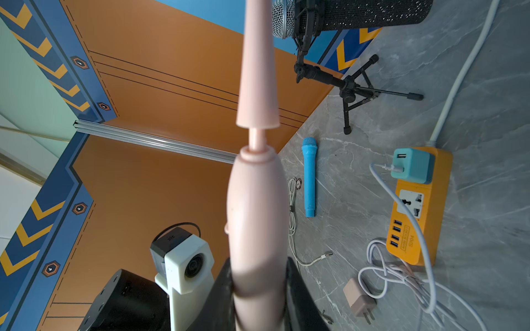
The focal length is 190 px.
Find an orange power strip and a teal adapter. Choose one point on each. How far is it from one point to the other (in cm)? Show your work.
Orange power strip: at (434, 204), depth ~ 25.5 cm
Teal adapter: at (411, 166), depth ~ 24.2 cm
Offset across the image ~ 6.5 cm
Depth offset = 25.5 - 24.2 = 1.3 cm
Distance = sqrt(offset across the image**2 + depth offset**2) = sqrt(6.5**2 + 1.3**2) = 6.6 cm
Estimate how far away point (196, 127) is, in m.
0.84
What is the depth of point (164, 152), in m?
0.94
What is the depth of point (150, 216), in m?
0.81
